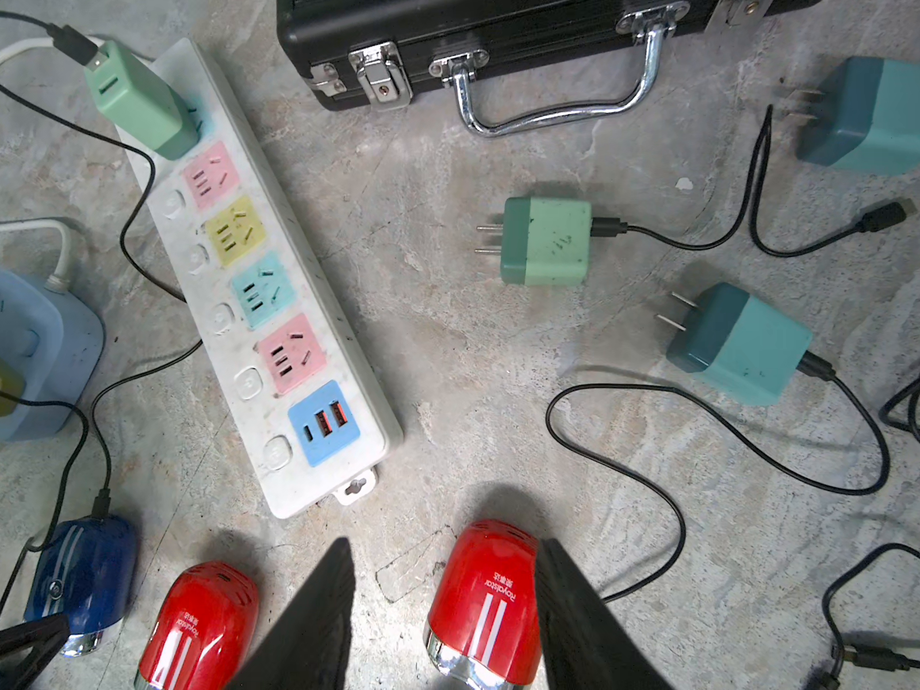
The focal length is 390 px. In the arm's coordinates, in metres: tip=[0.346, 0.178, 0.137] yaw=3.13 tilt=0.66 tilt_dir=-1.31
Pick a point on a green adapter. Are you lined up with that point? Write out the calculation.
Green adapter: pixel (740, 346)
Where the gripper would land if lowered vertically: (485, 476)
Gap right in the image ≈ 0.123 m
Gap up in the image ≈ 0.063 m
Image right, in the arm's axes = (cos(yaw), sin(yaw)) = (cos(3.13), sin(3.13)) = (-1.000, 0.012)
Image up, in the arm's axes = (-sin(yaw), cos(yaw)) = (-0.012, -1.000)
Move = gap right × image right + gap up × image up = 0.123 × (-1.000, 0.012) + 0.063 × (-0.012, -1.000) = (-0.124, -0.062) m
New position = tip + move = (0.346, 0.178) + (-0.124, -0.062) = (0.222, 0.116) m
Length of the move = √((-0.124)² + (-0.062)²) = 0.139 m
Lined up (within 0.02 m)? 0.139 ≥ 0.02, so no
